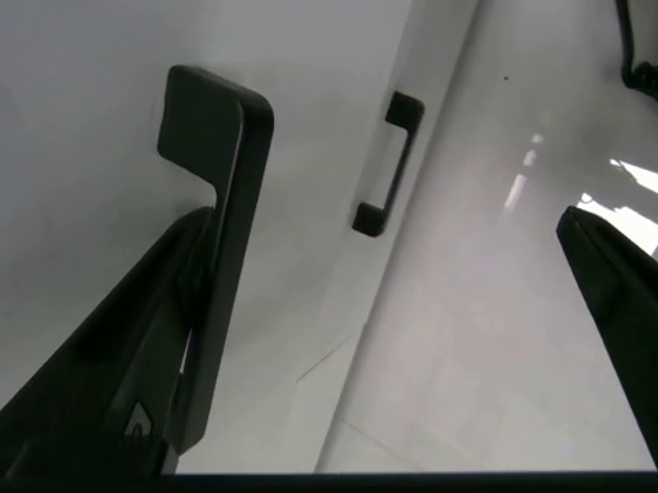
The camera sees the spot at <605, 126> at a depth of 0.395 m.
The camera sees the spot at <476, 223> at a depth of 0.467 m.
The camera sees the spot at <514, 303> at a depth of 0.465 m.
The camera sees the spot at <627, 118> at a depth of 0.386 m.
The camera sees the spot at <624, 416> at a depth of 0.433 m.
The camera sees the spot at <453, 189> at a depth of 0.471 m.
